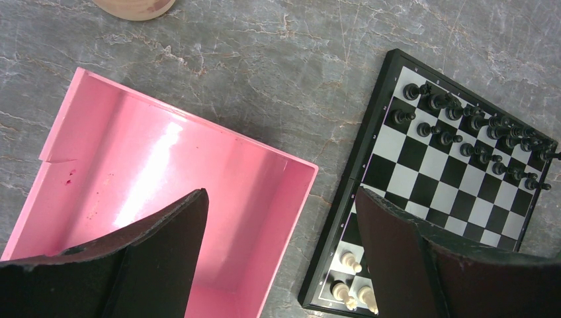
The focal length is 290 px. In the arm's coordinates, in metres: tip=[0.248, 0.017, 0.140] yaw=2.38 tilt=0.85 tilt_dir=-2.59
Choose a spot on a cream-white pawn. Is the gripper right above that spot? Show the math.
Cream-white pawn: at (341, 296)
Spot straight below the gripper: (243, 170)
Gap right in the picture: about 0.097 m
Gap up in the picture: about -0.130 m
Picture right, in the arm's axes = (cos(yaw), sin(yaw)) = (cos(2.38), sin(2.38)) = (-0.724, 0.690)
Picture up, in the arm's axes = (-sin(yaw), cos(yaw)) = (-0.690, -0.724)
Move = gap right * picture right + gap up * picture up = 0.097 * (-0.724, 0.690) + (-0.130) * (-0.690, -0.724) = (0.019, 0.161) m
Goal = tip + move = (0.248, 0.017) + (0.019, 0.161) = (0.267, 0.178) m
Length of the move = sqrt(0.019^2 + 0.161^2) = 0.162 m
Lined up (within 0.02 m)? 0.162 >= 0.02, so no
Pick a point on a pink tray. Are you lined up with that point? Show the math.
Pink tray: at (133, 152)
Spot straight below the gripper: (243, 170)
Gap right in the picture: about -0.095 m
Gap up in the picture: about 0.019 m
Picture right, in the arm's axes = (cos(yaw), sin(yaw)) = (cos(2.38), sin(2.38)) = (-0.724, 0.690)
Picture up, in the arm's axes = (-sin(yaw), cos(yaw)) = (-0.690, -0.724)
Move = gap right * picture right + gap up * picture up = -0.095 * (-0.724, 0.690) + 0.019 * (-0.690, -0.724) = (0.056, -0.079) m
Goal = tip + move = (0.248, 0.017) + (0.056, -0.079) = (0.304, -0.062) m
Length of the move = sqrt(0.056^2 + (-0.079)^2) = 0.097 m
Lined up (within 0.02 m)? 0.097 >= 0.02, so no
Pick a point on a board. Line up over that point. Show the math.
Board: at (437, 182)
Spot straight below the gripper: (243, 170)
Gap right in the picture: about 0.216 m
Gap up in the picture: about -0.018 m
Picture right, in the arm's axes = (cos(yaw), sin(yaw)) = (cos(2.38), sin(2.38)) = (-0.724, 0.690)
Picture up, in the arm's axes = (-sin(yaw), cos(yaw)) = (-0.690, -0.724)
Move = gap right * picture right + gap up * picture up = 0.216 * (-0.724, 0.690) + (-0.018) * (-0.690, -0.724) = (-0.144, 0.162) m
Goal = tip + move = (0.248, 0.017) + (-0.144, 0.162) = (0.104, 0.179) m
Length of the move = sqrt((-0.144)^2 + 0.162^2) = 0.217 m
Lined up before moving (within 0.02 m)? 0.217 >= 0.02, so no
